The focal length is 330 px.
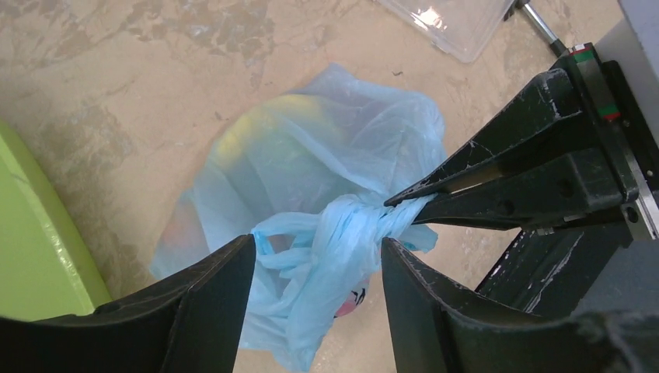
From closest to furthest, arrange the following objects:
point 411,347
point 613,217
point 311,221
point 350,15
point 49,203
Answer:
point 411,347, point 613,217, point 311,221, point 49,203, point 350,15

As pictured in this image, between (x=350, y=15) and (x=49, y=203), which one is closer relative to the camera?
(x=49, y=203)

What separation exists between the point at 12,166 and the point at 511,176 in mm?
371

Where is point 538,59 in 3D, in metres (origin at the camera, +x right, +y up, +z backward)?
(0.283, 0.181, -0.459)

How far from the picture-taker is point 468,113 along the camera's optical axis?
0.43 meters

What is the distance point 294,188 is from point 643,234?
26.8 centimetres

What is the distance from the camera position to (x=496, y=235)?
1.388 ft

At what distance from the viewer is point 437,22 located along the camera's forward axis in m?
0.44

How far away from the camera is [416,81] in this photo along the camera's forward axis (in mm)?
428

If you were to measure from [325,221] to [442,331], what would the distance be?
122 mm

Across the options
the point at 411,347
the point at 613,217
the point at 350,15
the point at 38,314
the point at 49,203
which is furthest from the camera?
the point at 350,15

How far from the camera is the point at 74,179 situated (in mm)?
355

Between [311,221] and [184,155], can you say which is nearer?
[311,221]

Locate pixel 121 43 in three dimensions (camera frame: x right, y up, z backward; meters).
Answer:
(-0.244, 0.167, -0.378)

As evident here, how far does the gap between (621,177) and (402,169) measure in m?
0.14

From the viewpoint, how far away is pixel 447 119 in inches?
16.91

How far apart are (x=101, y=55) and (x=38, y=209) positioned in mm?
195

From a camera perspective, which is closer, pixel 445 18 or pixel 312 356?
pixel 312 356

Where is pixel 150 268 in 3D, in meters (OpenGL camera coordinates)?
(-0.198, -0.085, -0.356)

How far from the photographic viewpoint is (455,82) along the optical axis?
0.44m

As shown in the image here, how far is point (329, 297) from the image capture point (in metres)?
0.19

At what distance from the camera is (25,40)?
14.29 inches

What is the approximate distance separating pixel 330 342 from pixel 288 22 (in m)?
0.39
